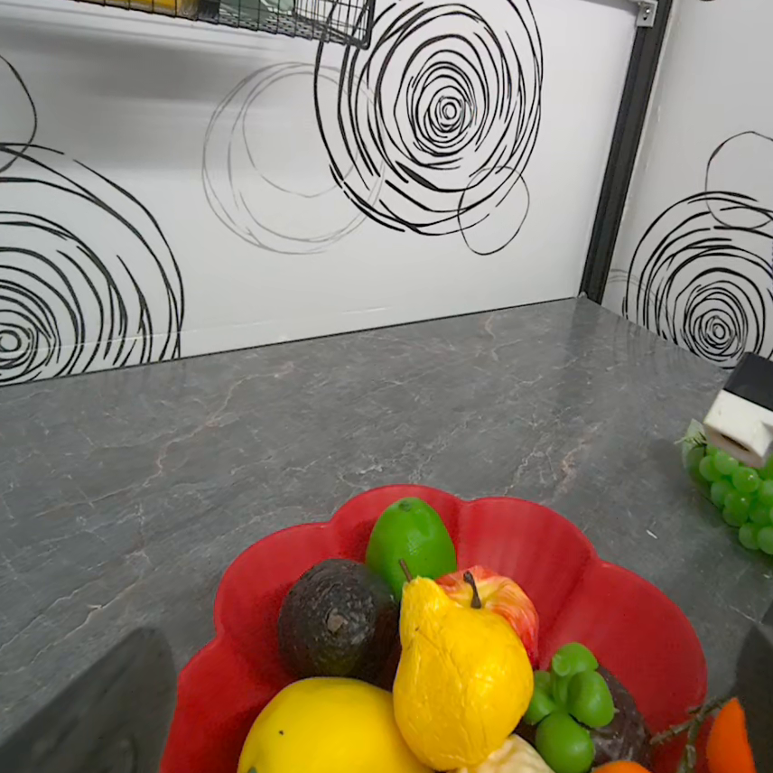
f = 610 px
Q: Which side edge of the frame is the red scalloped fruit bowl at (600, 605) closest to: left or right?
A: right
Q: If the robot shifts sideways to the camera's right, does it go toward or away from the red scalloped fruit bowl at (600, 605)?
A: toward
